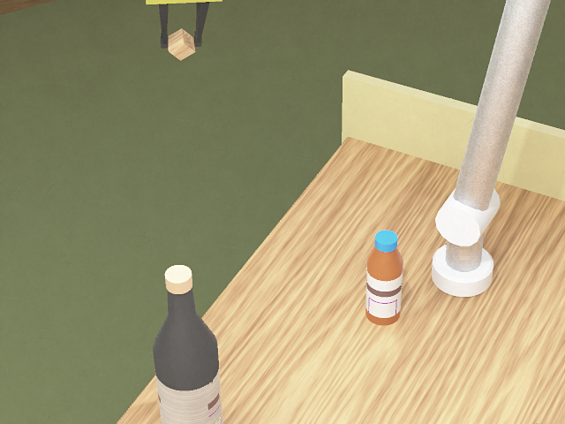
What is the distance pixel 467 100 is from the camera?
3.551 metres

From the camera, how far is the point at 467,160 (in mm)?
1706

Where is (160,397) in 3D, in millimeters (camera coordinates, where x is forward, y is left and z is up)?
(1547, 146, -222)

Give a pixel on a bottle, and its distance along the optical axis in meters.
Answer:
(384, 280), 1.740 meters

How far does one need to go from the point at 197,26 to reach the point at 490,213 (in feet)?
1.609

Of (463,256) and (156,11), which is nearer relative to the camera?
(463,256)

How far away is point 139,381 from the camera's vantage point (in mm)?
2782

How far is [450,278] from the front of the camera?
181.8 cm

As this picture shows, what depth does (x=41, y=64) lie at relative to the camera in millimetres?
3721

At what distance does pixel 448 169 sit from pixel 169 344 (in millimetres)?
732

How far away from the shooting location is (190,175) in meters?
3.320

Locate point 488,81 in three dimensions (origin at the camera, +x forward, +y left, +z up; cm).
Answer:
(161.5, -25.7, 16.3)

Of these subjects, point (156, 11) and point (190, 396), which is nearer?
point (190, 396)

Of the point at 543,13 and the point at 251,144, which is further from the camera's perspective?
the point at 251,144

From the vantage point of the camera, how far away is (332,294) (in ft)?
6.053

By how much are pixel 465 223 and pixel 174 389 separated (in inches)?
19.06

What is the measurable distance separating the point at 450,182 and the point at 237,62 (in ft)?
5.799

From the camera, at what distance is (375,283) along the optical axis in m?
1.750
